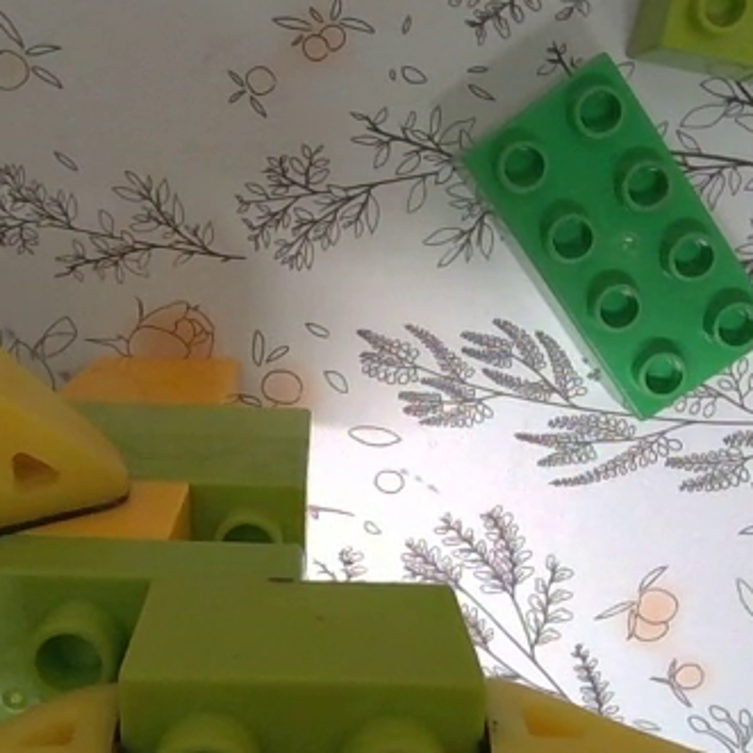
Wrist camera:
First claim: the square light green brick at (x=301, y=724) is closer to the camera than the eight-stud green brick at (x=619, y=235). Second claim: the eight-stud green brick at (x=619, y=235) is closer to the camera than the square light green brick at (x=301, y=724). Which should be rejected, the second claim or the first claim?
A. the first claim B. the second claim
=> B
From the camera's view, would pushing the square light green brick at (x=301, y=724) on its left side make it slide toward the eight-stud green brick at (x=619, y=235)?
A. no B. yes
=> B
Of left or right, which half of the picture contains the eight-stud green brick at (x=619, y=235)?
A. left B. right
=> B
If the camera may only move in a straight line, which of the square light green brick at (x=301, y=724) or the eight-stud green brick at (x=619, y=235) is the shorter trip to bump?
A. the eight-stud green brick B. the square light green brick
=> B
